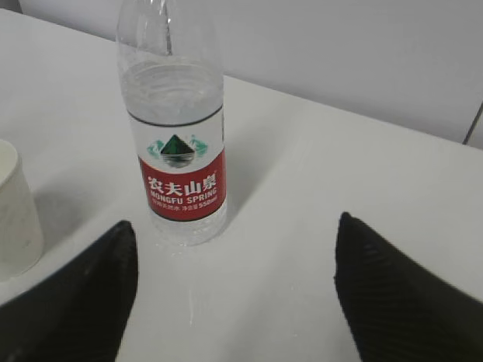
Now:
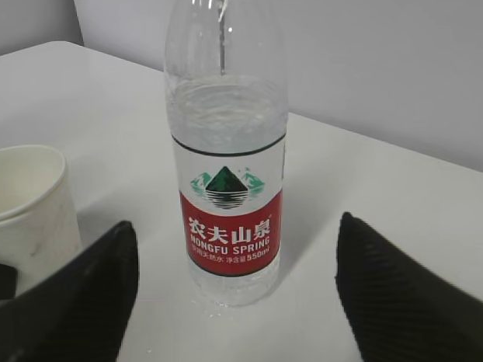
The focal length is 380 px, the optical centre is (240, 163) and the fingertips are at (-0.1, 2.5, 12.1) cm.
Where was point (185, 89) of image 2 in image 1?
[138, 73]
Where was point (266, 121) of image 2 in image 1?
[206, 96]
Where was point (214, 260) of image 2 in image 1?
[172, 209]
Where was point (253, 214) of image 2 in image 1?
[201, 170]
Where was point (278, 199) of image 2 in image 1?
[221, 157]
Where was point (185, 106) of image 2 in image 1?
[137, 85]
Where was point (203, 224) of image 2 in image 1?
[160, 181]
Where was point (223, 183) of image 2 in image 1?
[174, 148]
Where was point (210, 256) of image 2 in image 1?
[168, 207]
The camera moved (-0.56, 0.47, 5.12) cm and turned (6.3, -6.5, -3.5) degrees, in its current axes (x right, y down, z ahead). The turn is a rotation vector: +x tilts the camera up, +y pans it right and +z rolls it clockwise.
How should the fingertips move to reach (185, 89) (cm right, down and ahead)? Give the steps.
Match in image 1: (138, 73)
Lens distortion: small
Without the rotation = (138, 73) rotated by (-6.3, 6.5, 3.5) degrees = (189, 113)
Parallax in y = 113 - 89 = 24 px
Pixels from centre = 113 - 163 = -50 px
Depth = (focal length · move down - pixels from centre · move ahead) / parallax = (380 · 0.47 - (-50) · 5.12) / 24 = (178.6 - (-256)) / 24 = 434.6 / 24 = 18.1 cm
Right of the camera = (x - centre x) · depth / focal length = (185 - 240) · 18.1 / 380 = -2.6 cm
Down from the camera = (y - centre y) · depth / focal length = (89 - 163) · 18.1 / 380 = -3.5 cm
Offset = (right, down, depth) - fingertips = (-2.6, -3.5, 18.1) - (-0.1, 2.5, 12.1) = (-2.5, -6.0, 6.0) cm
Between the fingers? no
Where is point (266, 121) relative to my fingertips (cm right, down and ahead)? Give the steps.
Match in image 1: (206, 96)
Lens distortion: small
Without the rotation = (206, 96) rotated by (-6.3, 6.5, 3.5) degrees = (252, 138)
Parallax in y = 138 - 121 = 17 px
Pixels from centre = 138 - 163 = -25 px
Depth = (focal length · move down - pixels from centre · move ahead) / parallax = (380 · 0.47 - (-25) · 5.12) / 17 = (178.6 - (-128)) / 17 = 306.6 / 17 = 18.0 cm
Right of the camera = (x - centre x) · depth / focal length = (266 - 240) · 18.0 / 380 = 1.2 cm
Down from the camera = (y - centre y) · depth / focal length = (121 - 163) · 18.0 / 380 = -2.0 cm
Offset = (right, down, depth) - fingertips = (1.2, -2.0, 18.0) - (-0.1, 2.5, 12.1) = (1.3, -4.5, 5.9) cm
Between the fingers? no
